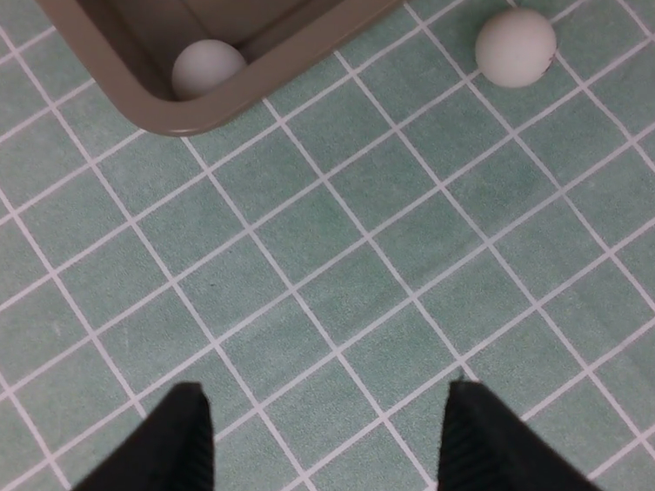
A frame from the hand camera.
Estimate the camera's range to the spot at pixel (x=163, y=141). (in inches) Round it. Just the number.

16

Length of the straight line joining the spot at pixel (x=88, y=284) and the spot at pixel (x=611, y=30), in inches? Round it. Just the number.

12

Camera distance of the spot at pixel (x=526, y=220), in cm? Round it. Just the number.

40

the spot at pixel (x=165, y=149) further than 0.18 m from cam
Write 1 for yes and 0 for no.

1

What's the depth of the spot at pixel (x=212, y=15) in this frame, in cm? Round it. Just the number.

42

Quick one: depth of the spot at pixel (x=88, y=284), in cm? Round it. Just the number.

39

